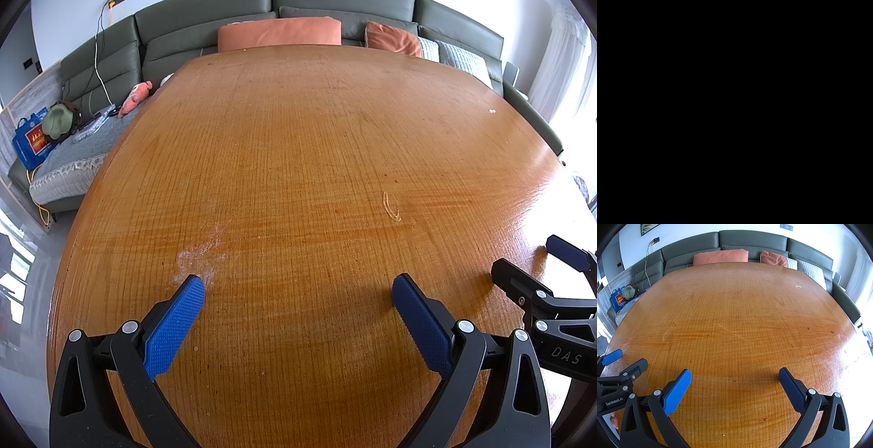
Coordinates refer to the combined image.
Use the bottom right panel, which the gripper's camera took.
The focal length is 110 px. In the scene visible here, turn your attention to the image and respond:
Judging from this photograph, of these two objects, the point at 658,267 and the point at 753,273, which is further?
the point at 658,267

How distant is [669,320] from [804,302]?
293mm

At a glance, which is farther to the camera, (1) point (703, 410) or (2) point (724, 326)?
(2) point (724, 326)

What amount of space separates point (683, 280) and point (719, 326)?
26.4 centimetres

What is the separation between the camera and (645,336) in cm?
14.4

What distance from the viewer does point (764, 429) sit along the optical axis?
7.5 cm

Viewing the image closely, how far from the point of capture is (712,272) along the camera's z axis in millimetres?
306

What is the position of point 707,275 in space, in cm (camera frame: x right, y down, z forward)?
(-8.7, -20.7, 28.6)

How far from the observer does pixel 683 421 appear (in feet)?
0.252

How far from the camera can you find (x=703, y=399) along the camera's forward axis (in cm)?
9.4

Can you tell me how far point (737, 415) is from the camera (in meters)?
0.085

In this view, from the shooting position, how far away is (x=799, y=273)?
366 mm

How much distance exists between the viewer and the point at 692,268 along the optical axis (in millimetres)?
380

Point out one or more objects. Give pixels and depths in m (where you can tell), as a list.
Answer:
- small white scrap (797, 286): 0.252 m
- grey sofa (751, 243)

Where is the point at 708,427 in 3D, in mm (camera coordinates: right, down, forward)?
(-27, 86, 76)

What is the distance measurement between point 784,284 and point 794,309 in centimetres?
12.7

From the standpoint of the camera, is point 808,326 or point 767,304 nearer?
point 808,326

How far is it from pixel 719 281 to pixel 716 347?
20.6cm
